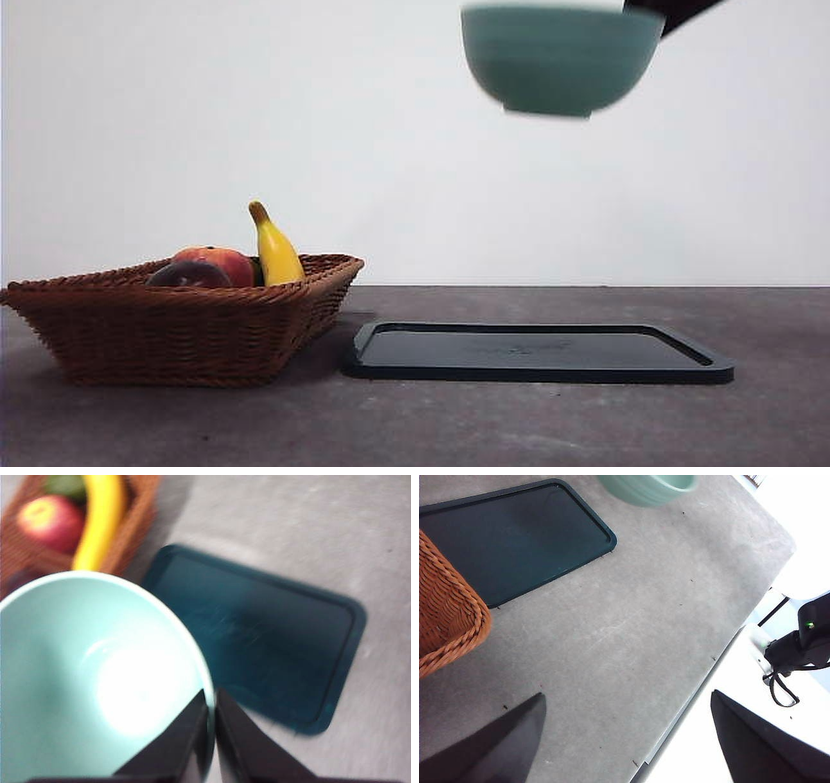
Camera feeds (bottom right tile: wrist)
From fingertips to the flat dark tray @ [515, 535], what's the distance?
around 14.7 in
